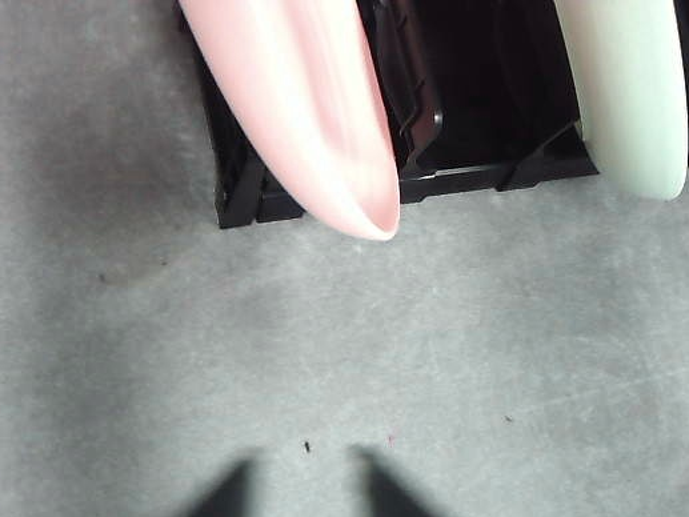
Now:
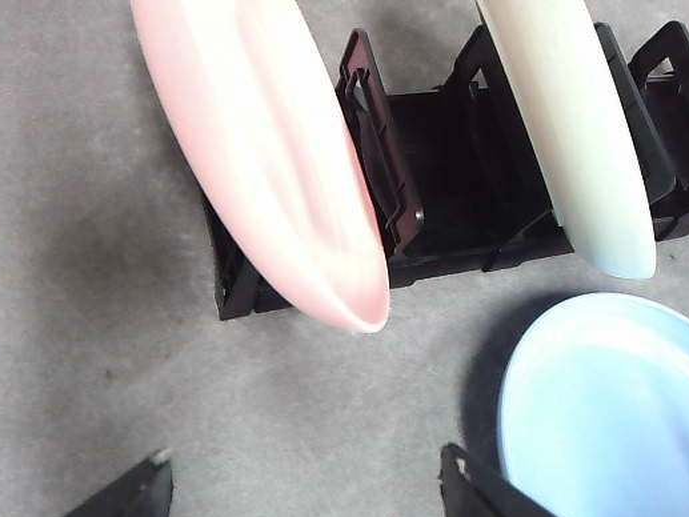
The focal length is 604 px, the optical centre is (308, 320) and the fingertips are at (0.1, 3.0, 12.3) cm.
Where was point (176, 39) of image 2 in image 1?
out of view
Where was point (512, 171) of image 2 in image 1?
[536, 79]
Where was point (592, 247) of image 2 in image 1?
[620, 161]
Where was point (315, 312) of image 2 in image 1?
[327, 218]
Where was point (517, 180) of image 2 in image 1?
[541, 90]
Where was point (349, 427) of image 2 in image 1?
[350, 344]
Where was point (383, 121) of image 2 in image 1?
[403, 13]
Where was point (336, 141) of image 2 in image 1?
[350, 37]
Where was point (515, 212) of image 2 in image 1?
[534, 126]
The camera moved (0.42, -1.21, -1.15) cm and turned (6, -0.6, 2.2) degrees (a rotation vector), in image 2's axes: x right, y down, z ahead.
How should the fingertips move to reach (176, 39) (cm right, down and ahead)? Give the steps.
In image 1: out of view, so can't triangulate
Depth: about 15.6 cm
Right of the camera = (x - centre x) * depth / focal length = (176 - 308) * 15.6 / 604 = -3.4 cm
Down from the camera = (y - centre y) * depth / focal length = (39 - 320) * 15.6 / 604 = -7.3 cm
From the fingertips = (right, down, depth) - fingertips = (-3.4, -7.3, 15.6) - (0.1, 3.0, 12.3) = (-3.5, -10.3, 3.3) cm
Would closing now pinch that exact spot? no
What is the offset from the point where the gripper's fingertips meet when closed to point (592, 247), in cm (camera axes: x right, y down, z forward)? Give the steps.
In image 1: (620, 161)
Lens distortion: small
Corrected for the turn = (620, 161) rotated by (-6, 0.6, -2.2) degrees = (616, 215)
Shift in y = 215 - 247 = -32 px
Pixels from centre = 215 - 320 = -105 px
Depth = (focal length * move down - pixels from centre * move ahead) / shift = (604 * (-1.21) - (-105) * (-1.15)) / (-32) = (-730.84 - 120.75) / (-32) = -851.59 / (-32) = 26.6 cm
Right of the camera = (x - centre x) * depth / focal length = (592 - 308) * 26.6 / 604 = 12.5 cm
Down from the camera = (y - centre y) * depth / focal length = (247 - 320) * 26.6 / 604 = -3.2 cm
From the fingertips = (right, down, depth) - fingertips = (12.5, -3.2, 26.6) - (0.1, 3.0, 12.3) = (12.4, -6.2, 14.3) cm
Would closing now pinch that exact spot? no
